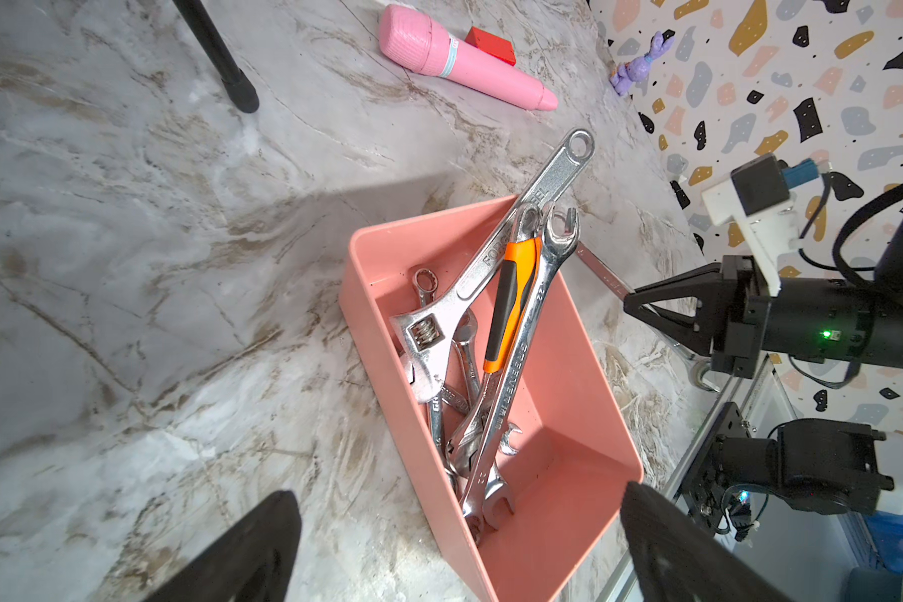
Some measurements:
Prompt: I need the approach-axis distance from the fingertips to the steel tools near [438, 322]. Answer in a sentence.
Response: In the gripper's forward direction, the gap from the tips to the steel tools near [438, 322] measures 0.158 metres.

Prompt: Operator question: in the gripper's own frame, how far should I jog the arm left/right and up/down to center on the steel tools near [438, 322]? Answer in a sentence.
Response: Aligning the claw with the steel tools near [438, 322] in the gripper frame takes 0.018 metres left and 0.033 metres down.

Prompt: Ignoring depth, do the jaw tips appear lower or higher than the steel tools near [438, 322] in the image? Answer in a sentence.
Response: In the image, the jaw tips appear lower than the steel tools near [438, 322].

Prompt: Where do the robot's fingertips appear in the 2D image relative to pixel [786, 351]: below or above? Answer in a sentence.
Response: The robot's fingertips appear below pixel [786, 351] in the 2D image.

